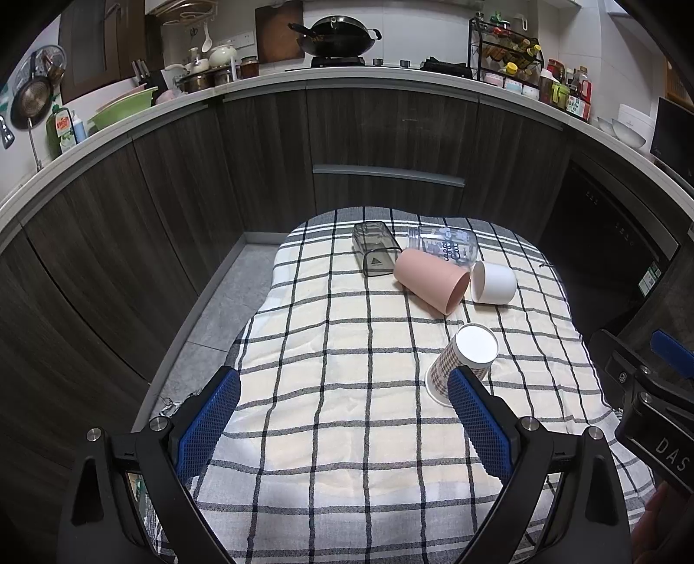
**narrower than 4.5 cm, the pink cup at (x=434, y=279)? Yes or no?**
No.

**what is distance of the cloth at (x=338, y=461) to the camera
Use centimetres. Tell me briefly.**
25.1 cm from the camera.

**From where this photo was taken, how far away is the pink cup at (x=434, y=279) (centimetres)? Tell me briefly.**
Looks like 36.4 cm.

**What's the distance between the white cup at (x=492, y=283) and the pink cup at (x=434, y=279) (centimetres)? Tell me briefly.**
Roughly 9.8 cm in a straight line.

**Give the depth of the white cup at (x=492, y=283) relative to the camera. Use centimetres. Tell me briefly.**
The camera is 36.1 cm from the white cup at (x=492, y=283).

